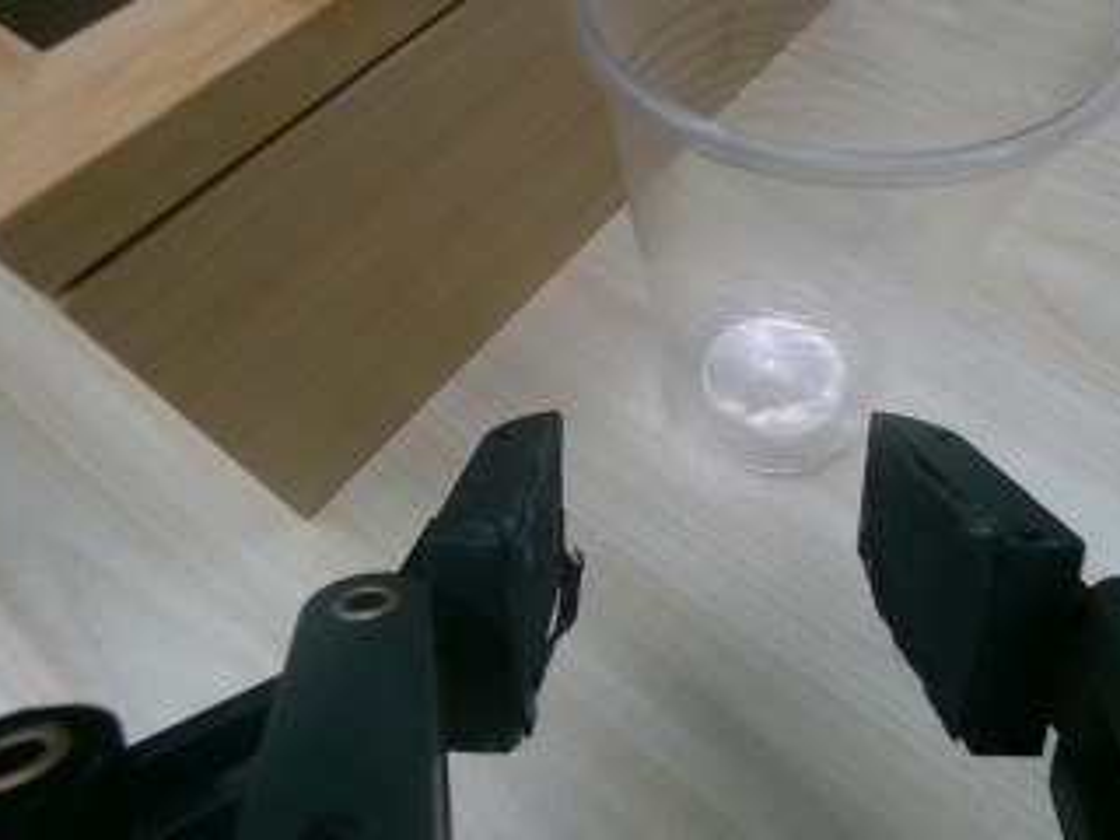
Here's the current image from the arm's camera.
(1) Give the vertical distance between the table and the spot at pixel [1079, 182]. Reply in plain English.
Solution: Measured up from the table, the spot at pixel [1079, 182] is at 0.0 in.
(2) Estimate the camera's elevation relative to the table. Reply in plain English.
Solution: The lens's height over the table is 5.9 in.
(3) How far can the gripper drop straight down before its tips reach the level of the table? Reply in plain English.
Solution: The fingertips are 1.9 in off the table.
